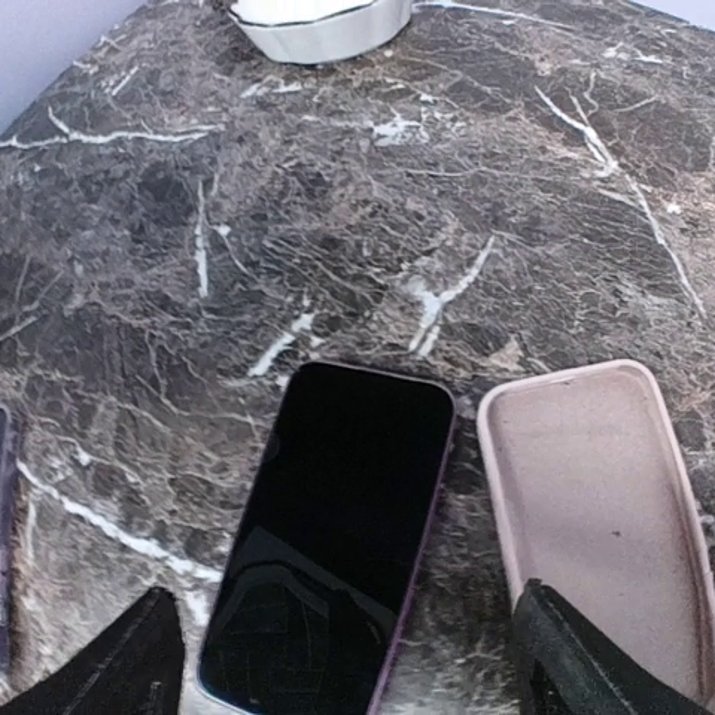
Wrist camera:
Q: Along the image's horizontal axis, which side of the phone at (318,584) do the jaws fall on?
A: right
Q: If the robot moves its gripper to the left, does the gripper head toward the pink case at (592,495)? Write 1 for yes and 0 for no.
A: 0
